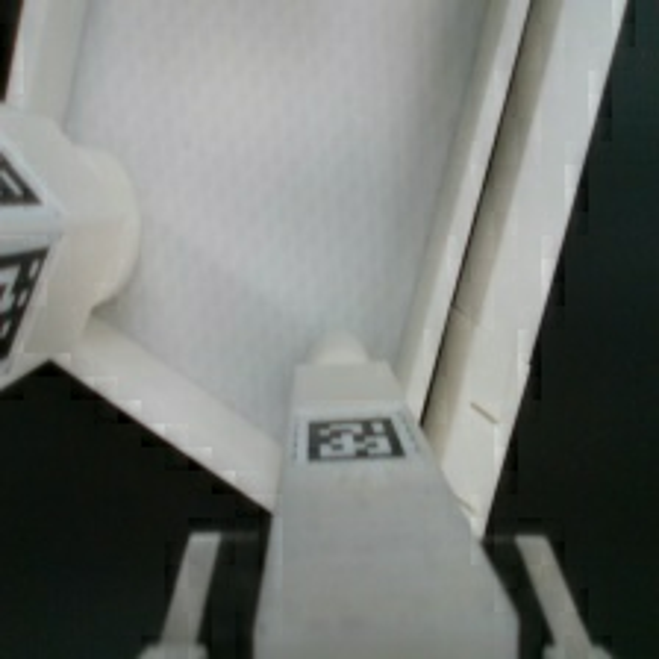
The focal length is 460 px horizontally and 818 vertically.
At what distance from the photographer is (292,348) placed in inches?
7.54

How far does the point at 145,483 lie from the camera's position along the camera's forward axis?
194 millimetres

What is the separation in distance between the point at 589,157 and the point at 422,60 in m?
0.07

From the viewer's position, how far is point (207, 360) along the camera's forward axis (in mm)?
191

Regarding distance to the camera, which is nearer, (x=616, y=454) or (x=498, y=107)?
(x=498, y=107)

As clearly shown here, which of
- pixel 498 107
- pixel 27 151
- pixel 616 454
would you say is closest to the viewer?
pixel 27 151

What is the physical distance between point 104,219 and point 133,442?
64mm

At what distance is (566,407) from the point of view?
0.20m

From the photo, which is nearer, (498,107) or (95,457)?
(498,107)

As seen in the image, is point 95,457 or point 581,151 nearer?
point 581,151

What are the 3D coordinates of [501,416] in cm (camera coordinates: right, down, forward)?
(6.0, 1.9, 16.8)

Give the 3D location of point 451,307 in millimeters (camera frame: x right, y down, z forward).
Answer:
(44, -4, 174)

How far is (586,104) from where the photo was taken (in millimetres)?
160

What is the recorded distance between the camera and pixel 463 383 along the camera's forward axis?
0.548 ft

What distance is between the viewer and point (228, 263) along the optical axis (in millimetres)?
188

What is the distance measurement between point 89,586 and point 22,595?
29 millimetres

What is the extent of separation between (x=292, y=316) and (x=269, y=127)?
43mm

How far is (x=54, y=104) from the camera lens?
0.563ft

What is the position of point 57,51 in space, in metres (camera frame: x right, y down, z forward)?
(-0.098, -0.055, 0.166)

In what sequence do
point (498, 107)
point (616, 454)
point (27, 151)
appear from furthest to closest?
point (616, 454) > point (498, 107) > point (27, 151)

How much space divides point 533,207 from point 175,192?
134mm

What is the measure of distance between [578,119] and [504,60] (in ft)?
0.09

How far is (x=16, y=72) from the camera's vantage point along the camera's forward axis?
157 mm
